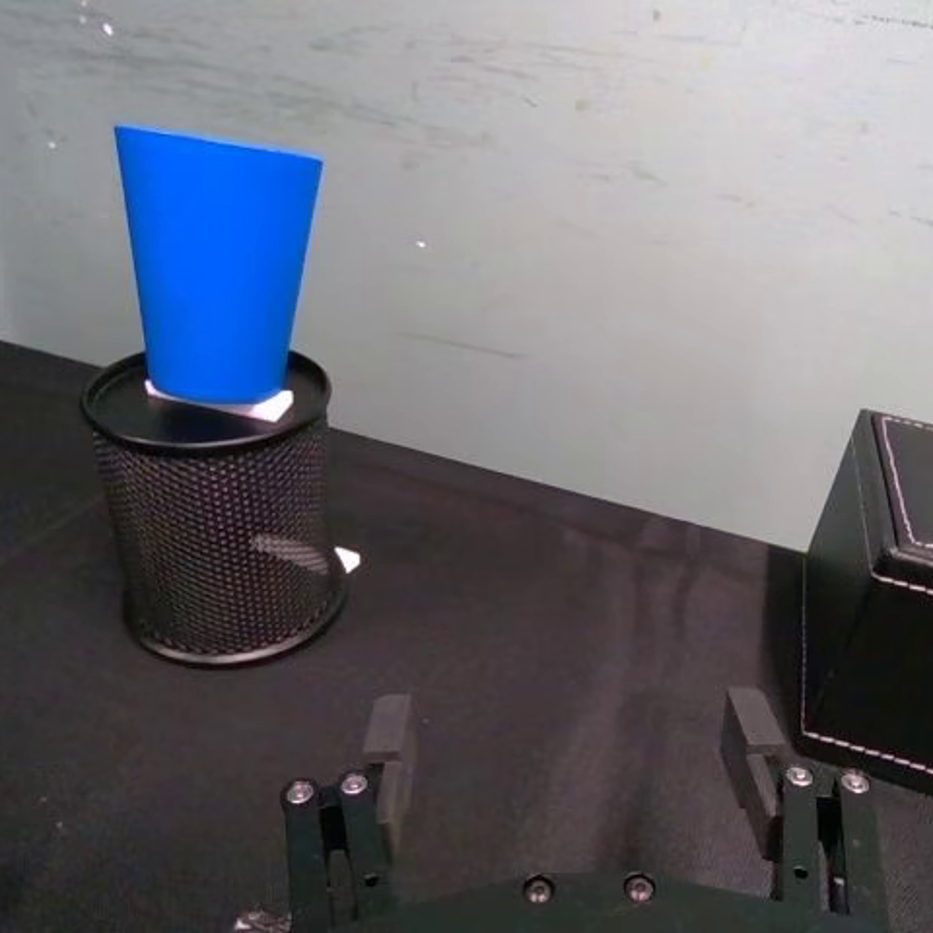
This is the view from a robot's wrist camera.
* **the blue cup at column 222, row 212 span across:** 50 mm
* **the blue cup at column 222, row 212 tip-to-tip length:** 81 mm
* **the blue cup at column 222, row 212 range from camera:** 223 mm
